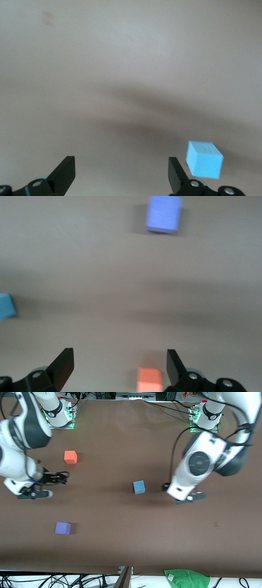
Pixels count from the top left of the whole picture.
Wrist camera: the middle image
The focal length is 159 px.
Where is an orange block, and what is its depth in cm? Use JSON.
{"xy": [149, 380], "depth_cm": 43.9}
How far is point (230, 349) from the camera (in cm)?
44.2
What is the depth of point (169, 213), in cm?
31.0
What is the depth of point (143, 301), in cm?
42.3
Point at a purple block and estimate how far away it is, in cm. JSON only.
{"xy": [163, 213], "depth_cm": 31.0}
